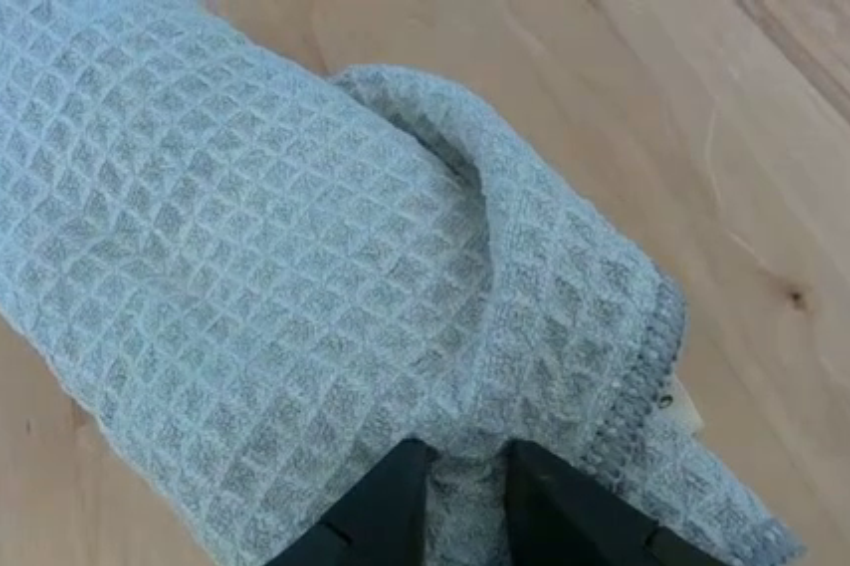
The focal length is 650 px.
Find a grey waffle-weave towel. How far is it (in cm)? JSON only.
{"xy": [299, 268], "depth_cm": 12.5}
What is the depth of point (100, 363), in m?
0.13
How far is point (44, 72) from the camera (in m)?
0.15
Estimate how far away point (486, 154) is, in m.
0.12
